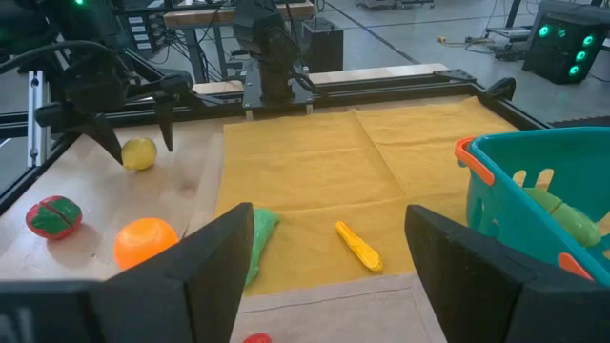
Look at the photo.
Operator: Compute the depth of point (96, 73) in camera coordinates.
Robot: about 34.0 cm
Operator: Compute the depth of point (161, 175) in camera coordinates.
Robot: about 41.8 cm
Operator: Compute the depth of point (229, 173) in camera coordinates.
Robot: about 40.9 cm
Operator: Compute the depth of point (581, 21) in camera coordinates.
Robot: about 244.7 cm
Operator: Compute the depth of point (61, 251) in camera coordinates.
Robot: about 31.5 cm
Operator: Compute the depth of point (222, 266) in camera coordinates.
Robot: about 7.3 cm
